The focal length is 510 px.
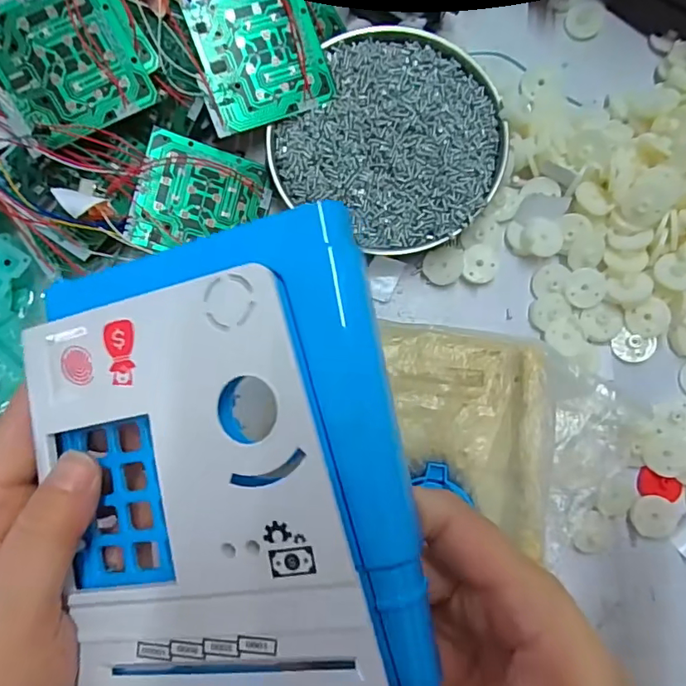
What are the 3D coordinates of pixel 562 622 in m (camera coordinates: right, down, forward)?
(0.068, 0.087, 0.157)

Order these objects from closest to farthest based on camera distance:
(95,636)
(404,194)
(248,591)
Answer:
(248,591), (95,636), (404,194)

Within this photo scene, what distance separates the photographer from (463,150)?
0.287m

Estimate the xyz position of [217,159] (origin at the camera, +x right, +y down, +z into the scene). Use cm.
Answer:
(-7.4, -10.8, 29.8)

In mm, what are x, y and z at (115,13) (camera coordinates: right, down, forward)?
(-120, -174, 269)

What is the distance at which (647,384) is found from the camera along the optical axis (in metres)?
0.296

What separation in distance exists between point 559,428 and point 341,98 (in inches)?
8.74

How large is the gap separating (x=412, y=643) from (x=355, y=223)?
0.695 feet

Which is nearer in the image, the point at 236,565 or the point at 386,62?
the point at 236,565

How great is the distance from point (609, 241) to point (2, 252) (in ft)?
1.124

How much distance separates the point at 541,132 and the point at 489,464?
0.195 metres

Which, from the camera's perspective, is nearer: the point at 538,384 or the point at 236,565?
the point at 236,565

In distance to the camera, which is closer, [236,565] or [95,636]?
[236,565]

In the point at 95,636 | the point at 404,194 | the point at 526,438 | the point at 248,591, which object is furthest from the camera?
the point at 404,194

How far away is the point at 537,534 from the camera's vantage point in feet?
0.811

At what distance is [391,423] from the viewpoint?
0.558ft

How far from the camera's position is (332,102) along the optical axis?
0.295 meters

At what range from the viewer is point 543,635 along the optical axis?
155 mm

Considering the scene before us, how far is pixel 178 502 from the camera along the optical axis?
0.542 feet

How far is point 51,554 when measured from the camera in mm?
165

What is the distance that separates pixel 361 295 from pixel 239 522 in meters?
0.083

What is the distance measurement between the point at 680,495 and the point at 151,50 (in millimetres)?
383

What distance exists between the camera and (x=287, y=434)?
15.5 cm
